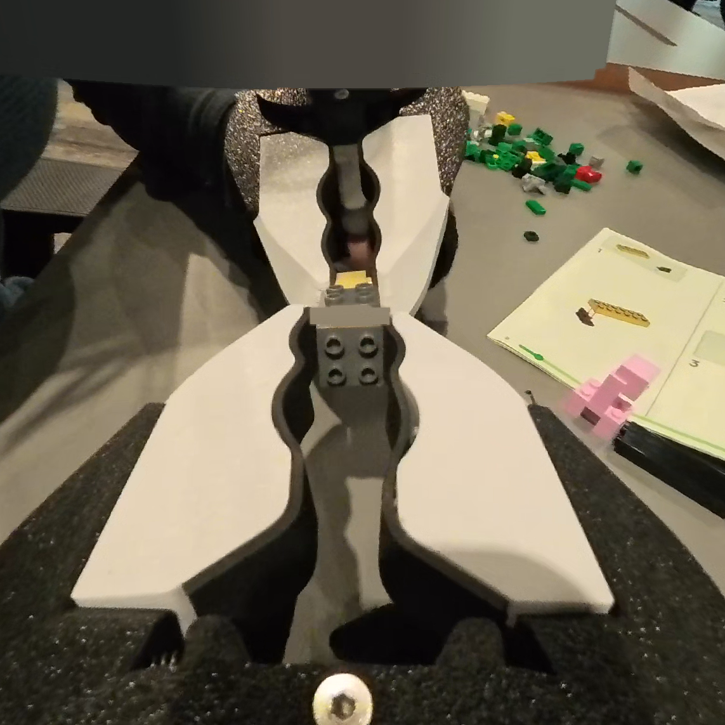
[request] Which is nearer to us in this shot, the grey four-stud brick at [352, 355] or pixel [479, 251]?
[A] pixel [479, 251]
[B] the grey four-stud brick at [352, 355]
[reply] B
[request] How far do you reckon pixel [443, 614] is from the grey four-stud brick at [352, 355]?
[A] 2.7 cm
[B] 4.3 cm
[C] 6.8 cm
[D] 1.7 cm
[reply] C
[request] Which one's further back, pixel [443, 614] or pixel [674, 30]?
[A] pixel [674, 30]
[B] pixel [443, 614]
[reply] A
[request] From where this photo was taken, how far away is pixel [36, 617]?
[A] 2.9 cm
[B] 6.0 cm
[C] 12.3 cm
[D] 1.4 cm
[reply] B
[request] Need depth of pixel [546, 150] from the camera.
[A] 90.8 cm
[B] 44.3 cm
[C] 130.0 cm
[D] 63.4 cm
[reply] B
